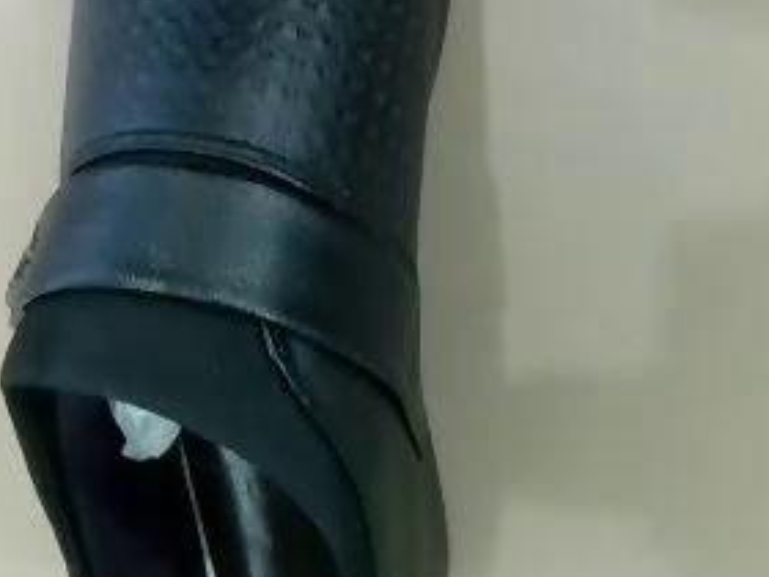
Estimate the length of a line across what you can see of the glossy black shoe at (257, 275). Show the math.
True size ≈ 7.5 cm
Opposite edges: (15, 273), (416, 277)
Apparent size = √((416 - 15)² + (277 - 273)²) = 401 px
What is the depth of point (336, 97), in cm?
17.2
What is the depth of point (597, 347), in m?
0.235
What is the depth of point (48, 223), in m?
0.172
